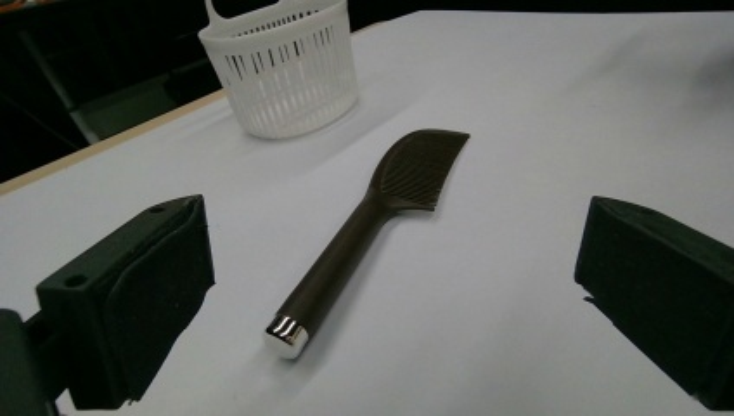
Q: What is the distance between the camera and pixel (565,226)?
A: ~0.204 m
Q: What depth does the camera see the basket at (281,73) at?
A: ~0.303 m
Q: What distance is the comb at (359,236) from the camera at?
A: ~0.203 m
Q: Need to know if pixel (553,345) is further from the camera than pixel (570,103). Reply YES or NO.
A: NO
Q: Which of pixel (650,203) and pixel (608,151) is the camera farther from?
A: Pixel (608,151)
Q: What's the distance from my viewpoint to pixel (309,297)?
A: ~0.167 m
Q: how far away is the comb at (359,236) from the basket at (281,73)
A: ~0.172 m
